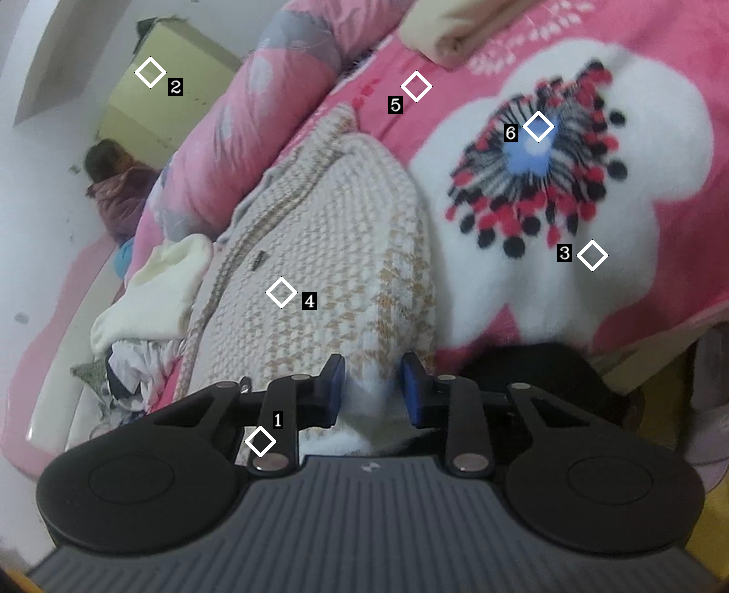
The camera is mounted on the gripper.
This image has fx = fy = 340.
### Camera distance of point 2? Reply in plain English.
1774mm.

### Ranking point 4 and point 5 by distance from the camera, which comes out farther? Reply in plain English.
Looks like point 5.

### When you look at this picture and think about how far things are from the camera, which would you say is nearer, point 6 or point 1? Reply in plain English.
Point 1 sits closer.

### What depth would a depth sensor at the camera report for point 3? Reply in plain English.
It's roughly 138mm from the lens.

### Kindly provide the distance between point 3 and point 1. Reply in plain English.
My estimate is 158mm.

